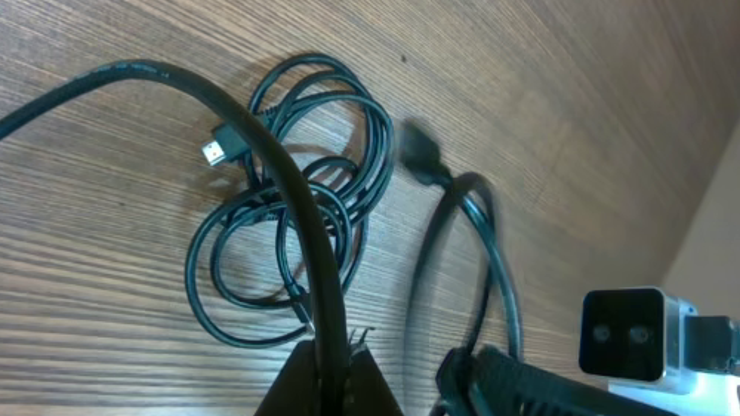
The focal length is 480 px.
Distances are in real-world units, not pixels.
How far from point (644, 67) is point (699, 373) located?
461 millimetres

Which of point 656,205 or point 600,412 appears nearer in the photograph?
point 600,412

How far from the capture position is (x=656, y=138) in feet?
2.105

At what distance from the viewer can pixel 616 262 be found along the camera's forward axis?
2.249ft

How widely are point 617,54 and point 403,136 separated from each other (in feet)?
1.001

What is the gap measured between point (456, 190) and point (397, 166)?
0.253ft

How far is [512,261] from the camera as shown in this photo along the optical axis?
51.4 cm

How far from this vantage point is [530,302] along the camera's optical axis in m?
0.566

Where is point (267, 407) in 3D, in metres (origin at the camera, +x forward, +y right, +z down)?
(0.067, -0.014, 0.028)

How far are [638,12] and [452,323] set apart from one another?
0.382 meters

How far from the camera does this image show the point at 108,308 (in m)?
0.260

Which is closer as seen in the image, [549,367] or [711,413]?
[711,413]

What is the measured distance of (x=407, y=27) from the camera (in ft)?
1.097

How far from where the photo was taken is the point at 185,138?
0.851 feet

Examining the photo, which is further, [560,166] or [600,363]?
[560,166]

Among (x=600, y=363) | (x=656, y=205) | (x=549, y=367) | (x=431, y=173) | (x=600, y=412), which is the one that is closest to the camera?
(x=600, y=412)

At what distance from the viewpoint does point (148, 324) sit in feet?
0.914

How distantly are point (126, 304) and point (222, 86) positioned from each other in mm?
136

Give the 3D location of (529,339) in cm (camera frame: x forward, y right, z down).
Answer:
(59.2, 18.9, 15.8)

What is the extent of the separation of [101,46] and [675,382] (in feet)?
0.967

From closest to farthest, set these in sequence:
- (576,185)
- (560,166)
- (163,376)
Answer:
(163,376)
(560,166)
(576,185)

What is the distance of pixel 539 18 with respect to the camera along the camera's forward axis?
42.1 centimetres

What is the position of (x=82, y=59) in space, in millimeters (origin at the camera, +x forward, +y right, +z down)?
(216, -137, -70)
